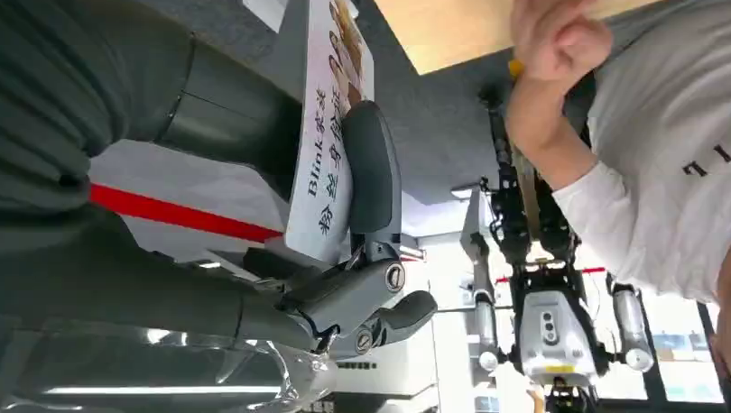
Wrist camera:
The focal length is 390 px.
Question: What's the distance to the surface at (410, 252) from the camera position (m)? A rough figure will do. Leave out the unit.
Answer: 5.9

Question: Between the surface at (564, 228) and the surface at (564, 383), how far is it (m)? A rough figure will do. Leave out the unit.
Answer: 0.7

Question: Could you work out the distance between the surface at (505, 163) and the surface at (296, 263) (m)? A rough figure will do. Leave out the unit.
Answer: 1.4

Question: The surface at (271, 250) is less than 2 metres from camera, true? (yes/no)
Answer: yes

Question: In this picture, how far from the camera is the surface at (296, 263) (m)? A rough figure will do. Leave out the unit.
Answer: 1.1

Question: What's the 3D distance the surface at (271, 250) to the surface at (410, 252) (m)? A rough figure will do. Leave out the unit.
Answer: 4.9

